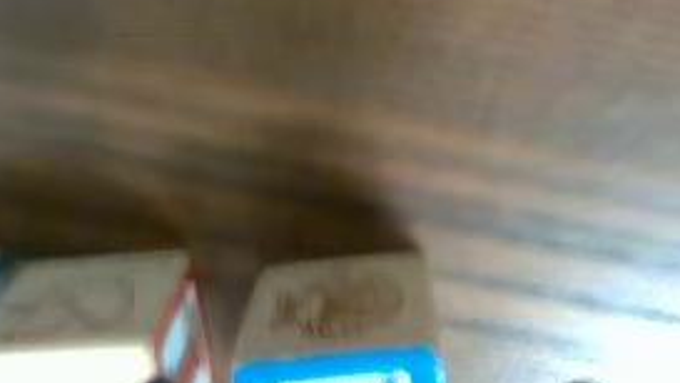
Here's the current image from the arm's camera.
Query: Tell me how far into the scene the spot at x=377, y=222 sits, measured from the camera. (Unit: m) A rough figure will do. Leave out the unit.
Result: 0.14
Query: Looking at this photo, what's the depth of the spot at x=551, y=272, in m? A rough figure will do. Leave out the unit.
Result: 0.14
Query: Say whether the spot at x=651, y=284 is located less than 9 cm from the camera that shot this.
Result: no
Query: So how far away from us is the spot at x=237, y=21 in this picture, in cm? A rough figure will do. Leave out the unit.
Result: 13
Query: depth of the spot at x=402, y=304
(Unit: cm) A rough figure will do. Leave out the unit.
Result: 12
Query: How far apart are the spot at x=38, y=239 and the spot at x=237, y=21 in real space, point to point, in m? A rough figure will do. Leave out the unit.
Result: 0.05
